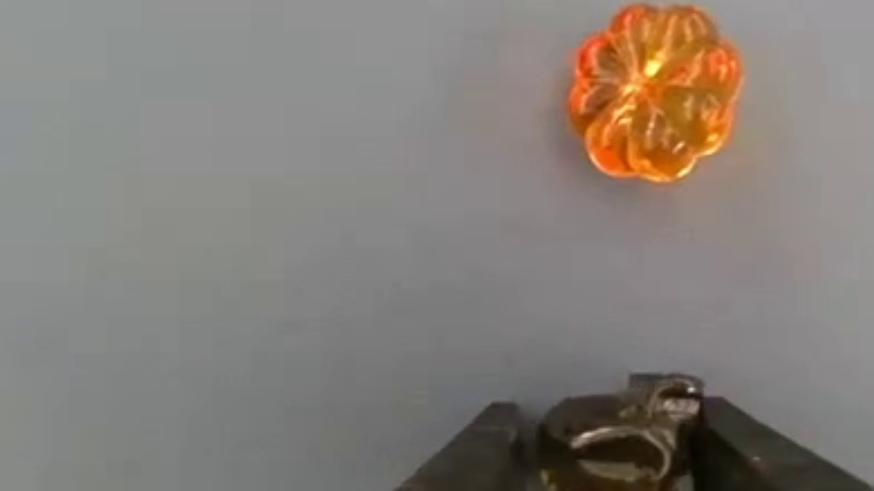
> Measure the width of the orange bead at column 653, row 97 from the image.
2.1 centimetres.
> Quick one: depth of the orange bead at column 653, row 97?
9.0 centimetres.
